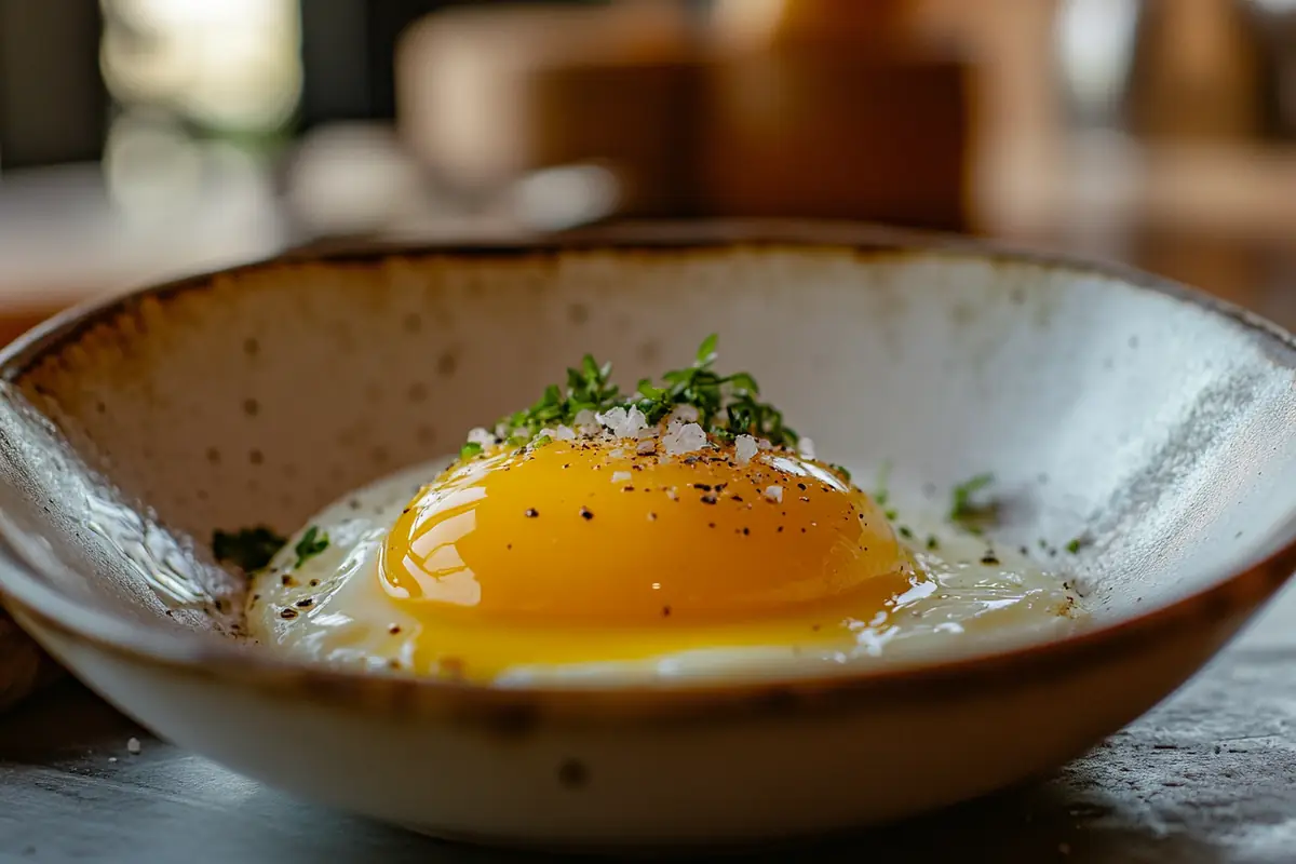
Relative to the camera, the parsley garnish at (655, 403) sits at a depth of 0.201m.
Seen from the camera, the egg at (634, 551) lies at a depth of 0.184m.
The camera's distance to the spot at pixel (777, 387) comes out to 0.241m.
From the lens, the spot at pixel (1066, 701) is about 0.145m away.
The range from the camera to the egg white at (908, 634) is 0.182m.
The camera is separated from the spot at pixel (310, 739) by 0.143m.
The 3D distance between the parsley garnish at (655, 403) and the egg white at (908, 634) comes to 0.035m.
